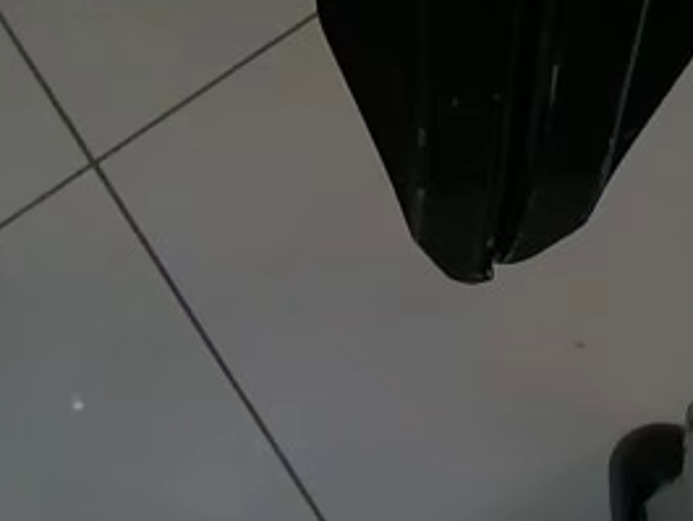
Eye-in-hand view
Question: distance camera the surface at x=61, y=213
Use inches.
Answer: 27.3

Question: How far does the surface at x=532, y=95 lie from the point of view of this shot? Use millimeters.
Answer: 79

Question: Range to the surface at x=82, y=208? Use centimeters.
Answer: 69.3

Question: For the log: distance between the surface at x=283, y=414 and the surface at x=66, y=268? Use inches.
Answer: 6.6

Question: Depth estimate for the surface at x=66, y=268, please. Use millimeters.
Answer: 685

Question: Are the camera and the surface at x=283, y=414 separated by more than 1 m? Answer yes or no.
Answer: No.

